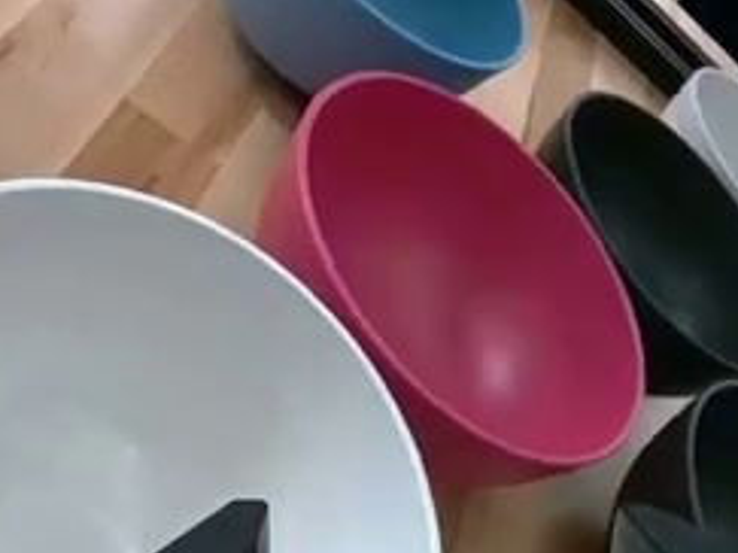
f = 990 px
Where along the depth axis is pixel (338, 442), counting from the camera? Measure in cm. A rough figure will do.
26 cm
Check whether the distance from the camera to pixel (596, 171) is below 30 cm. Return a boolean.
False
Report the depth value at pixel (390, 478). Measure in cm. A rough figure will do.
25 cm
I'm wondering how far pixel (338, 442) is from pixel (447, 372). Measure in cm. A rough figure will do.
14 cm
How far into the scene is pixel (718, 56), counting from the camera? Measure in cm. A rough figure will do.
84 cm
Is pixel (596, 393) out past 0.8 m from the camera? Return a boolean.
False
